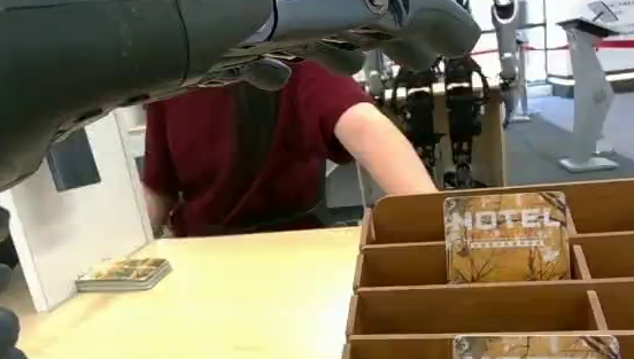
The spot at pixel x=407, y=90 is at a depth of 187 cm.
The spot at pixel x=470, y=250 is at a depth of 22 cm.
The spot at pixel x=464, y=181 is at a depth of 191 cm.
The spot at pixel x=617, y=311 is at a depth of 19 cm.
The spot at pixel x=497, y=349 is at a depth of 17 cm.
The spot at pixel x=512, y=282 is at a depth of 20 cm.
